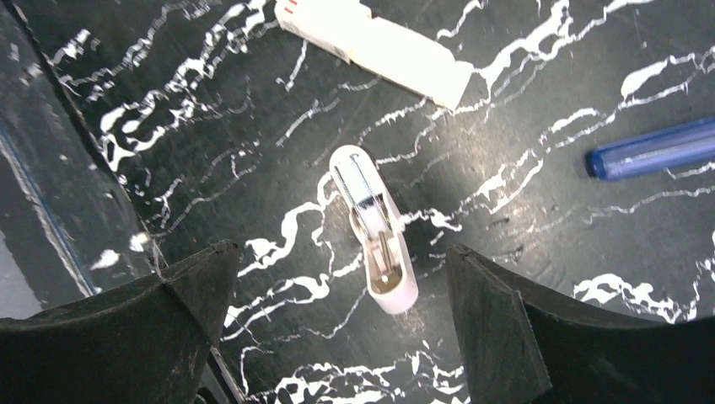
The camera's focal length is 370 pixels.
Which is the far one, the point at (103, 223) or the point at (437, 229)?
The point at (103, 223).
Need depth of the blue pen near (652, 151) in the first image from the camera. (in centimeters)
Roughly 19.6 cm.
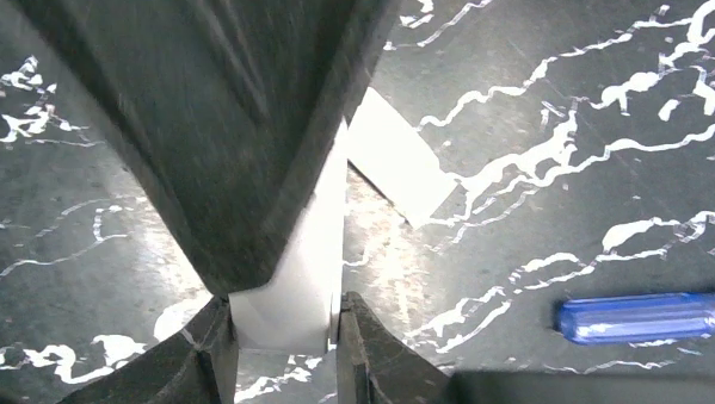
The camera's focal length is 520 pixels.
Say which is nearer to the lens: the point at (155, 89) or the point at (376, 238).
The point at (155, 89).
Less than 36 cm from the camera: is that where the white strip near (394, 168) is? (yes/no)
Yes.
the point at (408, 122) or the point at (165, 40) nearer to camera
The point at (165, 40).
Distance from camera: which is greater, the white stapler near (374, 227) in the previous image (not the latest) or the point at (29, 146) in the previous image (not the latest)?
The point at (29, 146) in the previous image (not the latest).
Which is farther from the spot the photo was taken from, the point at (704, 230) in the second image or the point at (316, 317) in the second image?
The point at (704, 230) in the second image.
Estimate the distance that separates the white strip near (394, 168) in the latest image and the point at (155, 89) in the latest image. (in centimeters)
Roughly 17.3 cm.
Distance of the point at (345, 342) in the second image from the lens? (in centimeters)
Roughly 10.8 cm.
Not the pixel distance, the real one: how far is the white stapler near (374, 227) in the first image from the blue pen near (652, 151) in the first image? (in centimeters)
Roughly 15.9 cm.
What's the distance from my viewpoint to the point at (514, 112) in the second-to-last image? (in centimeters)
Roughly 22.3 cm.
